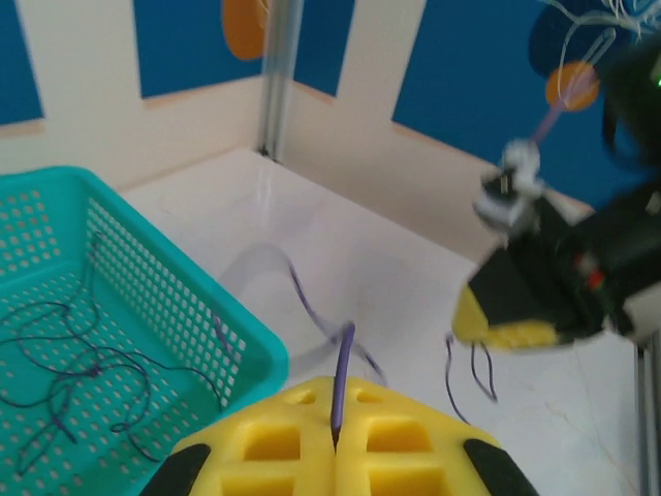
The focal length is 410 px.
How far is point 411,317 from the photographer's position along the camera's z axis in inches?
19.77

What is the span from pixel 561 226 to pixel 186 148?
582 mm

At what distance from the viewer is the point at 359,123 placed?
2.316 feet

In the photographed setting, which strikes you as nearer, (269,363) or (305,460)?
(305,460)

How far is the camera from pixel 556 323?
23.6 centimetres

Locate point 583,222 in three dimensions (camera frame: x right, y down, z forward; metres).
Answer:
(0.147, -0.014, 0.235)

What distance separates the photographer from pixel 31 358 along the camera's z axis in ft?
1.183

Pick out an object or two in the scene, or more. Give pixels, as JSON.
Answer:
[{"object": "dark purple cable", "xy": [344, 357]}]

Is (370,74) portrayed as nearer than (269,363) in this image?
No

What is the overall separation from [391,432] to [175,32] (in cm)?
61.1

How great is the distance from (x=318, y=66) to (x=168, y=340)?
0.531m

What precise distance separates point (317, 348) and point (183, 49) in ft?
1.479

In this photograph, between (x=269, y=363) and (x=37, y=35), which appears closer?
(x=269, y=363)

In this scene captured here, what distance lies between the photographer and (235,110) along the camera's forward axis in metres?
0.713

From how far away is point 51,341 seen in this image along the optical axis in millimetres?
377

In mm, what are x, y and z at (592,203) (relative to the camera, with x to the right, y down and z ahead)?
(364, -62, 561)

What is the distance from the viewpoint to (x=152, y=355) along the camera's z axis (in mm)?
385

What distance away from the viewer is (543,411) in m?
0.430
